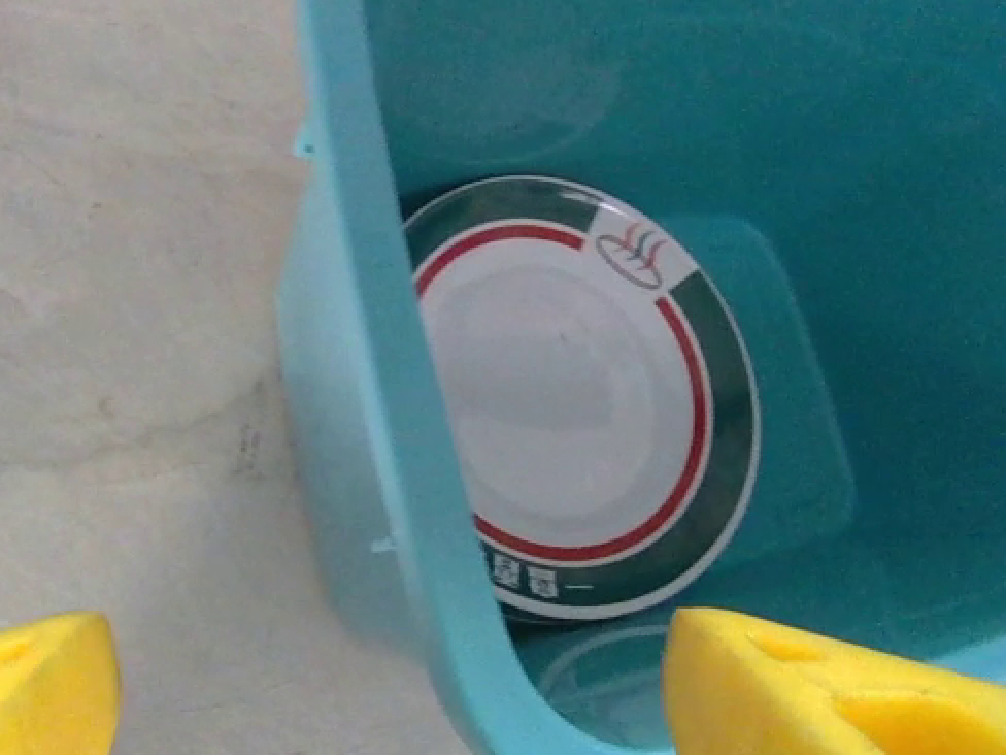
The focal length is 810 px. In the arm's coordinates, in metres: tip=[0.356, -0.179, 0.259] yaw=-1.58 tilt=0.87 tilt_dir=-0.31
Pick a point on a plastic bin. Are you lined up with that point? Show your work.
Plastic bin: at (819, 93)
Spot straight below the gripper: (177, 660)
Offset right in the picture ~ 0.244 m
Offset up in the picture ~ 0.229 m
Picture right, in the arm's axes = (cos(yaw), sin(yaw)) = (cos(-1.58), sin(-1.58)) = (-0.009, -1.000)
Picture up, in the arm's axes = (-sin(yaw), cos(yaw)) = (1.000, -0.009)
Move = offset right * picture right + offset up * picture up = 0.244 * (-0.009, -1.000) + 0.229 * (1.000, -0.009) = (0.227, -0.246) m
Target = tip + move = (0.356, -0.179) + (0.227, -0.246) = (0.583, -0.425) m
Distance to move = sqrt(0.227**2 + (-0.246)**2) = 0.335 m
Lined up (within 0.02 m)? 0.335 >= 0.02, so no
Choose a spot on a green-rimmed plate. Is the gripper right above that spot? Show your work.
Green-rimmed plate: at (590, 355)
Spot straight below the gripper: (177, 660)
Offset right in the picture ~ 0.160 m
Offset up in the picture ~ 0.122 m
Picture right, in the arm's axes = (cos(yaw), sin(yaw)) = (cos(-1.58), sin(-1.58)) = (-0.009, -1.000)
Picture up, in the arm's axes = (-sin(yaw), cos(yaw)) = (1.000, -0.009)
Move = offset right * picture right + offset up * picture up = 0.160 * (-0.009, -1.000) + 0.122 * (1.000, -0.009) = (0.121, -0.161) m
Target = tip + move = (0.356, -0.179) + (0.121, -0.161) = (0.477, -0.340) m
Distance to move = sqrt(0.121**2 + (-0.161)**2) = 0.201 m
Lined up (within 0.02 m)? 0.201 >= 0.02, so no
